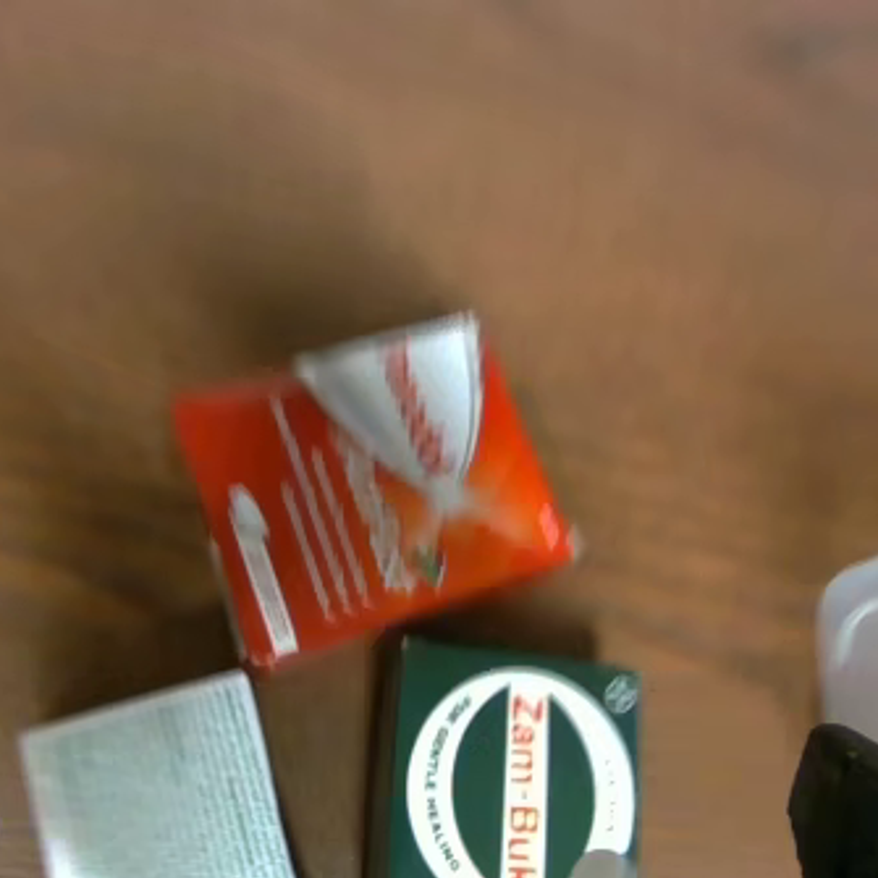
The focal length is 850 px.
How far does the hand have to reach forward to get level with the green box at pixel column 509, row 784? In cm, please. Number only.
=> 7.5
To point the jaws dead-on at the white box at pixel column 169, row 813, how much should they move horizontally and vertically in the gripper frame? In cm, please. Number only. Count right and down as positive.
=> (-4.3, +7.0)
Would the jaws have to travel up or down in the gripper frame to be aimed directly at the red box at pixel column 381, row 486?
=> down
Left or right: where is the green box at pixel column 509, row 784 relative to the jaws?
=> right
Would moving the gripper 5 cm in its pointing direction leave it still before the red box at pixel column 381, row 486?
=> yep
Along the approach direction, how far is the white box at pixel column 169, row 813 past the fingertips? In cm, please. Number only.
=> 5.8
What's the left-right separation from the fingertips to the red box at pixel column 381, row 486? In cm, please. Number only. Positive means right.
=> +0.2
